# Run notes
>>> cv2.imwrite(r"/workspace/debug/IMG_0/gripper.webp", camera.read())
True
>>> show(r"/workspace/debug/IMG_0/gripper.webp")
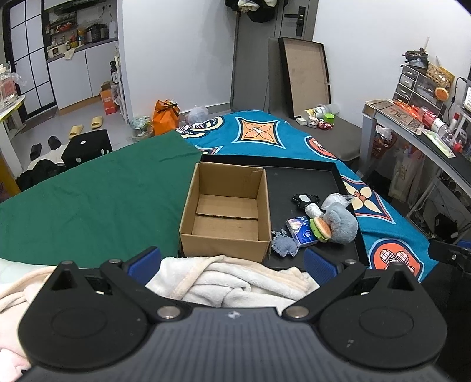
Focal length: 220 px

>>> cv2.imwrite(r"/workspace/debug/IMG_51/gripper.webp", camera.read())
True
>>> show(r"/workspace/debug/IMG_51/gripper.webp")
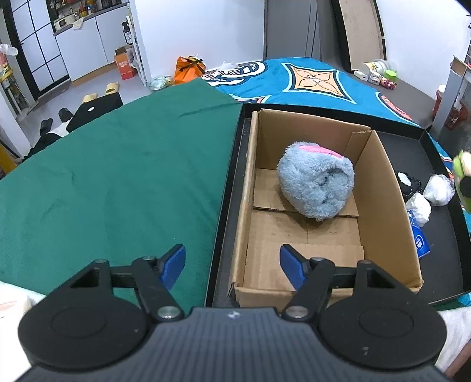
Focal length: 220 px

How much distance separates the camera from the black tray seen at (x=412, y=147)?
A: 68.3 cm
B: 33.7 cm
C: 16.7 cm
B
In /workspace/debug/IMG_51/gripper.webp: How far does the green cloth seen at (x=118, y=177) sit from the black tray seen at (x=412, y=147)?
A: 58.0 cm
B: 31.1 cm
A
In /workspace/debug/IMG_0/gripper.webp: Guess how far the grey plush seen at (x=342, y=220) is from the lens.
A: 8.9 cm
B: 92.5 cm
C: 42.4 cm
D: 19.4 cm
C
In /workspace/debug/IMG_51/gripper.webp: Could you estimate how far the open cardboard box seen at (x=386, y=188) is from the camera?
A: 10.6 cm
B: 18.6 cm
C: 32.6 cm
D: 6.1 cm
B
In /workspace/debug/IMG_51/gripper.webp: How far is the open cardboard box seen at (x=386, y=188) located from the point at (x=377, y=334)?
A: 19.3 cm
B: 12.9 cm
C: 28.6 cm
A
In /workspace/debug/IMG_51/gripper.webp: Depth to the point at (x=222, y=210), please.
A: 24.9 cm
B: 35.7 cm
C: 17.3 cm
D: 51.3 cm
A
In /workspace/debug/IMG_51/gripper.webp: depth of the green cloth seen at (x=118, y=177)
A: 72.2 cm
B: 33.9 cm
B
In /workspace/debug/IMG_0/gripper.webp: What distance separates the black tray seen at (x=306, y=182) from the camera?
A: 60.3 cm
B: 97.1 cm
A
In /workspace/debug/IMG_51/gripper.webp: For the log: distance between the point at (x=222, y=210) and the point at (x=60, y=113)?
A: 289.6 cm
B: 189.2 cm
B
